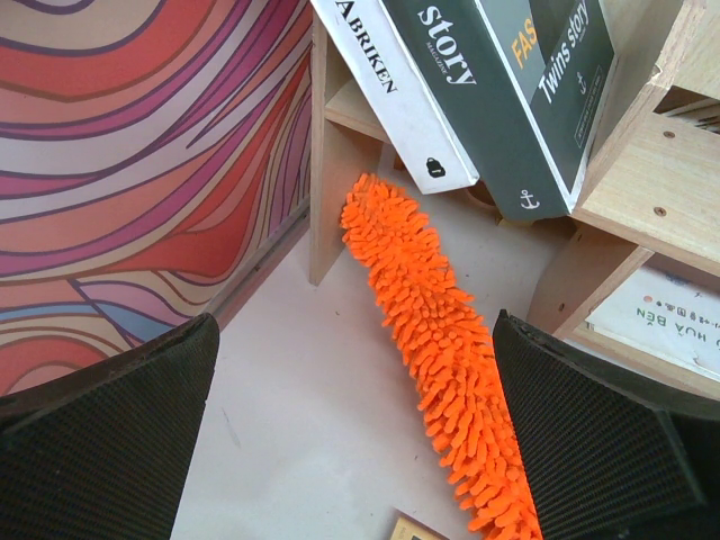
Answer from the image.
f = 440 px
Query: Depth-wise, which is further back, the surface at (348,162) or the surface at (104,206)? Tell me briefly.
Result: It would be the surface at (348,162).
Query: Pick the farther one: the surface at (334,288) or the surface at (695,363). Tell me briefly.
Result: That would be the surface at (334,288).
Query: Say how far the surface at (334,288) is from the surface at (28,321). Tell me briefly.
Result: I get 297 millimetres.
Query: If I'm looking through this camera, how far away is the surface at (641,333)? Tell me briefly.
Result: Estimated at 370 millimetres.
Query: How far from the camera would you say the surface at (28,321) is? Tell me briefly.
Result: Its depth is about 333 millimetres.
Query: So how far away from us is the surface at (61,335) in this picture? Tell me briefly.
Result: 367 millimetres from the camera.
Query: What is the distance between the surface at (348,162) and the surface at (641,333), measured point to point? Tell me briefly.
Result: ~299 millimetres
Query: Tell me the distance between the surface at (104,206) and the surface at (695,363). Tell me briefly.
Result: ~495 millimetres
